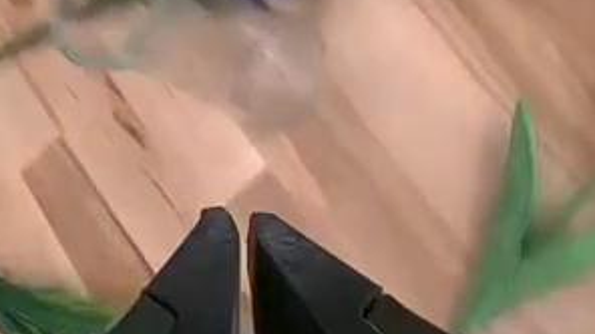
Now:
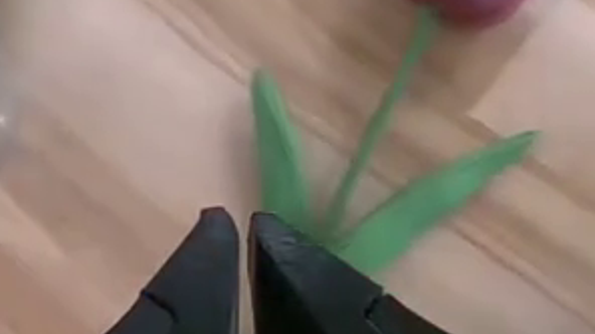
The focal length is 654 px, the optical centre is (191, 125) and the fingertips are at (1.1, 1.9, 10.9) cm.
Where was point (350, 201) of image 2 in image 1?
[573, 218]
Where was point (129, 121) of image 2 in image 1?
[406, 116]
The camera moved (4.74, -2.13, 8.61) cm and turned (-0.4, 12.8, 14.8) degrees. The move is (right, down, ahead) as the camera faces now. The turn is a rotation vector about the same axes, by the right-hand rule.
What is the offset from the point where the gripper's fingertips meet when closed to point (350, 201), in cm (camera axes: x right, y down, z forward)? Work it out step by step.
In image 1: (573, 218)
Lens distortion: small
With the camera's turn undone = (573, 218) rotated by (0.4, -12.8, -14.8) degrees = (407, 131)
Shift in y = 131 - 201 = -70 px
Pixels from centre = 131 - 125 = 6 px
Depth = (focal length · move down - pixels from centre · move ahead) / shift = (654 · (-2.13) - 6 · 8.61) / (-70) = (-1393.02 - 51.66) / (-70) = -1444.68 / (-70) = 20.6 cm
Right of the camera = (x - centre x) · depth / focal length = (350 - 191) · 20.6 / 654 = 5.0 cm
Down from the camera = (y - centre y) · depth / focal length = (201 - 125) · 20.6 / 654 = 2.4 cm
From the fingertips = (right, down, depth) - fingertips = (5.0, 2.4, 20.6) - (1.1, 1.9, 10.9) = (3.9, 0.5, 9.7) cm
Between the fingers? no
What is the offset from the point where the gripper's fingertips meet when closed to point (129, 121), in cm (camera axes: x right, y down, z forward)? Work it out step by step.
In image 1: (406, 116)
Lens distortion: small
With the camera's turn undone = (406, 116) rotated by (0.4, -12.8, -14.8) degrees = (245, 78)
Shift in x = 245 - 129 = 116 px
Pixels from centre = 245 - 191 = 54 px
Depth = (focal length · move right - pixels from centre · move ahead) / shift = (654 · 4.74 - 54 · 8.61) / 116 = (3099.96 - 464.94) / 116 = 2635.02 / 116 = 22.7 cm
Right of the camera = (x - centre x) · depth / focal length = (129 - 191) · 22.7 / 654 = -2.2 cm
Down from the camera = (y - centre y) · depth / focal length = (121 - 125) · 22.7 / 654 = -0.1 cm
From the fingertips = (right, down, depth) - fingertips = (-2.2, -0.1, 22.7) - (1.1, 1.9, 10.9) = (-3.3, -2.0, 11.8) cm
Between the fingers? no
